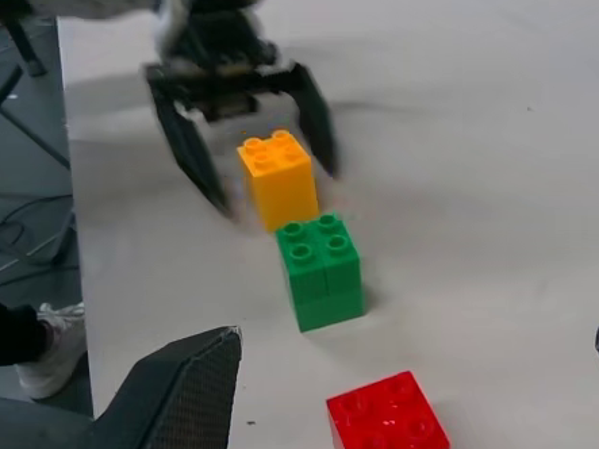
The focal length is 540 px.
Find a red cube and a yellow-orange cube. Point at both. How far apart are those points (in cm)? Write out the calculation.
Red cube: at (392, 446), depth ≈ 16.1 cm
Yellow-orange cube: at (277, 164), depth ≈ 26.3 cm
Difference across the image ≈ 12.0 cm
Depth difference = 26.3 − 16.1 = 10.2 cm
Straight-line distance = √(difference across the image² + depth difference²) = √(12.0² + 10.2²) = 15.7 cm
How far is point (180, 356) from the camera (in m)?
0.079
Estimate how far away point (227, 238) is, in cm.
28.3
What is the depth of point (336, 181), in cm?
31.1
